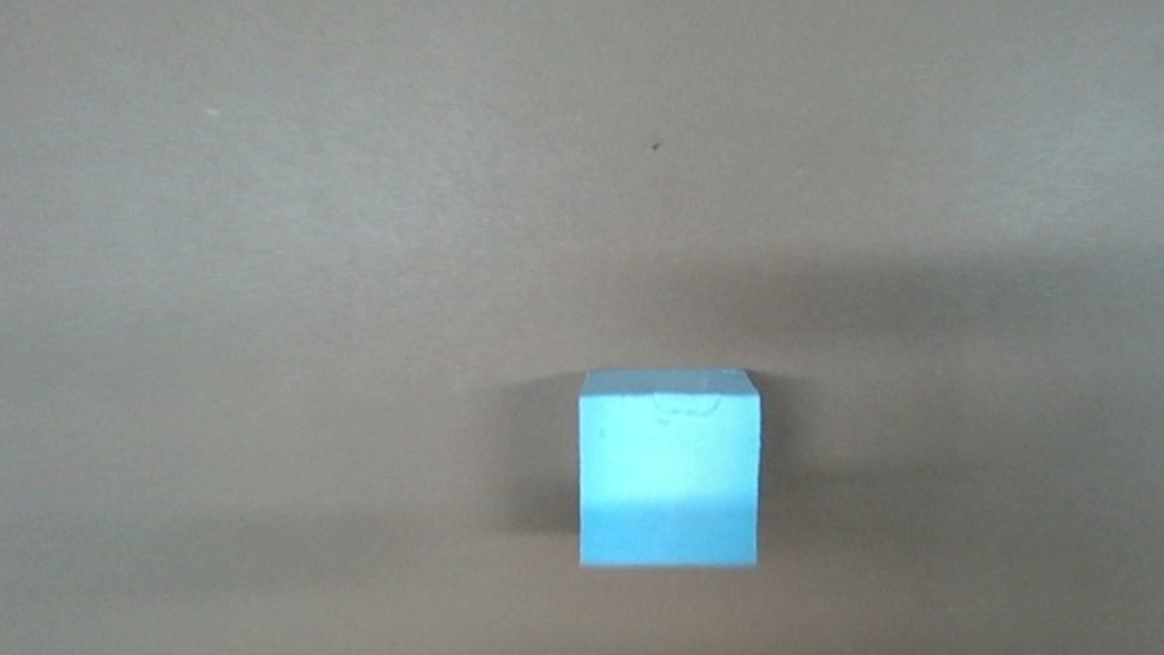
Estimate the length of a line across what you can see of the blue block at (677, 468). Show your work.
Actual span ≈ 5.9 cm
Edge pixels: (578, 468), (761, 468)
Span in the image = 761 - 578 = 183 px
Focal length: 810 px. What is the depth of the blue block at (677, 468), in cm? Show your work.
Depth = focal length · actual span / span in the image = 810 · 5.9 / 183 = 26.1 cm
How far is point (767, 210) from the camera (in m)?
0.303
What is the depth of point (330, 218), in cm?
30.3
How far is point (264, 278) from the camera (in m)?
0.308
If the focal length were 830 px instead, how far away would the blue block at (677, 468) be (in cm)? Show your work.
Depth = focal length · actual span / span in the image = 830 · 5.9 / 183 = 26.8 cm
